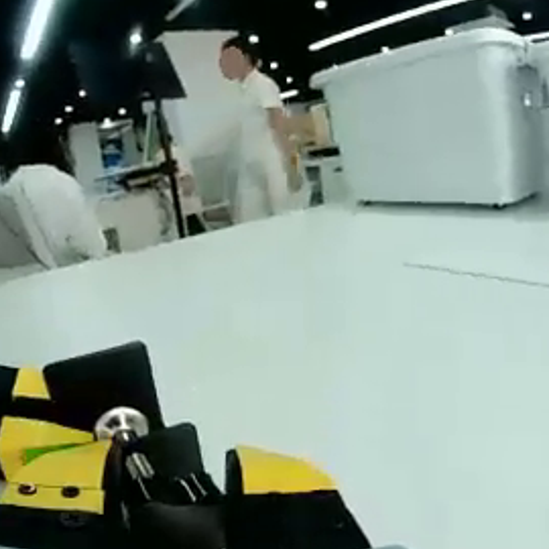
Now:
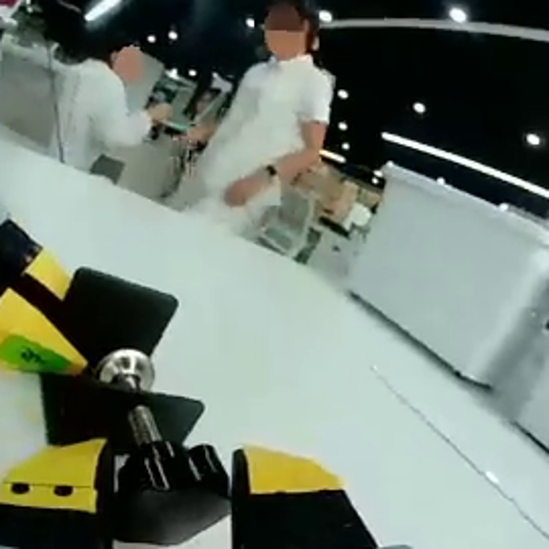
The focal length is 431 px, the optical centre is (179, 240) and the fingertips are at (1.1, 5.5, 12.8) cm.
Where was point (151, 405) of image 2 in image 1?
[144, 448]
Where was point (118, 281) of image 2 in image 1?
[79, 360]
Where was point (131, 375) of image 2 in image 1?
[123, 430]
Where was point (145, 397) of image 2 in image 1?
[138, 444]
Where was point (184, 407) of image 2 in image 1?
[176, 434]
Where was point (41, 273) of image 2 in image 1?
[28, 388]
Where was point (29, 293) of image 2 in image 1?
[24, 410]
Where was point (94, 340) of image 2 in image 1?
[90, 416]
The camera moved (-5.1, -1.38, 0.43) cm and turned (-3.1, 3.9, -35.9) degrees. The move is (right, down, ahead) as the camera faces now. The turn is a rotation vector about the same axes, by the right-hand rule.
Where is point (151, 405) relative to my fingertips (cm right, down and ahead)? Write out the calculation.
In image 1: (144, 448)
Lens distortion: too large to triangulate
Depth by eye ≈ 13.8 cm
Right of the camera ≈ -0.9 cm
Down from the camera ≈ 5.6 cm
From the fingertips = (right, down, depth) − fingertips = (-0.9, 5.6, 13.8) − (1.1, 5.5, 12.8) = (-2.0, 0.1, 1.0) cm
Between the fingers? maybe
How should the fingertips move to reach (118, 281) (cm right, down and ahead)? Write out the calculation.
In image 1: (79, 360)
Lens distortion: small
Without the rotation = (79, 360) rotated by (3.1, -3.9, 35.9) degrees = (5, 248)
Disparity in x = 5 − 118 = -113 px
Pixels from centre = 5 − 179 = -174 px
Depth = (focal length × move right − pixels from centre × move ahead) ÷ disparity = (431 × (-5.1) − (-174) × 0.43) ÷ (-113) = (-2198.1 − (-74.82)) ÷ (-113) = -2123.28 ÷ (-113) = 18.8 cm
Right of the camera = (x − centre x) × depth ÷ focal length = (118 − 179) × 18.8 ÷ 431 = -2.7 cm
Down from the camera = (y − centre y) × depth ÷ focal length = (281 − 240) × 18.8 ÷ 431 = 1.8 cm
From the fingertips = (right, down, depth) − fingertips = (-2.7, 1.8, 18.8) − (1.1, 5.5, 12.8) = (-3.8, -3.7, 6.0) cm
Between the fingers? no
